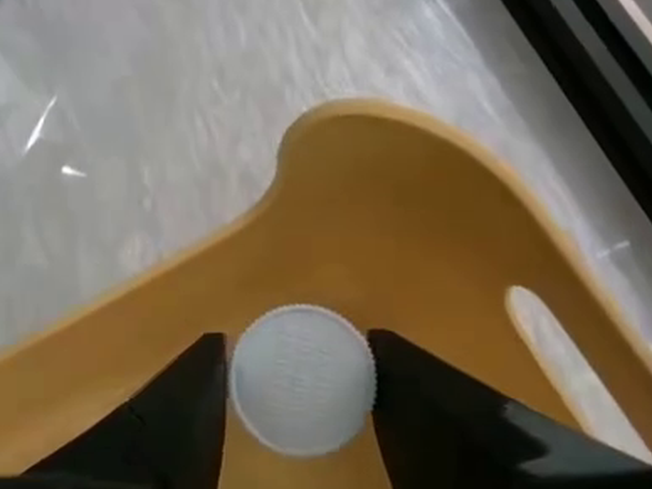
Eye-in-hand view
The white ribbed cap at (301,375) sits 1.6 cm from the gripper's fingertips.
